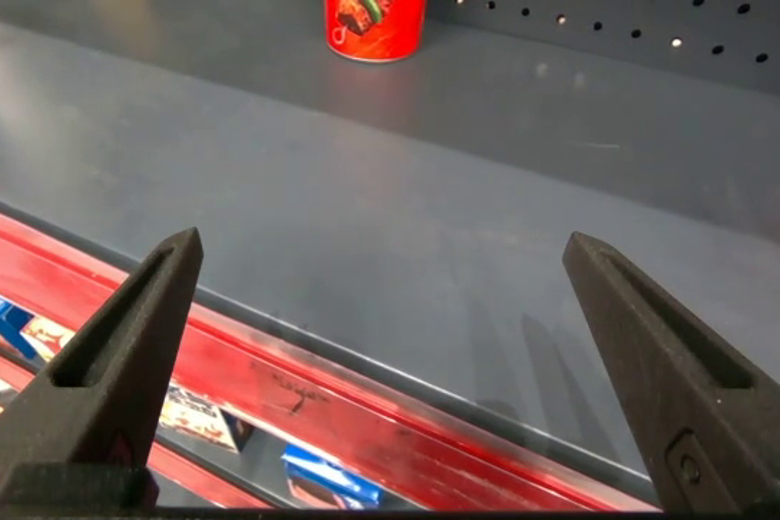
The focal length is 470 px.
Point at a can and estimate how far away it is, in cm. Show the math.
Location: (373, 26)
Edge pixels: (327, 31), (421, 31)
Size in pixels = 421 - 327 = 94 px
Physical size ≈ 7.3 cm
Distance from the camera = focal length · physical size / size in pixels = 470 · 7.3 / 94 = 36.5 cm
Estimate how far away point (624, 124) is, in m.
0.30
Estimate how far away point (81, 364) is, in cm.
7.9
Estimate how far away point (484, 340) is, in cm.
19.6
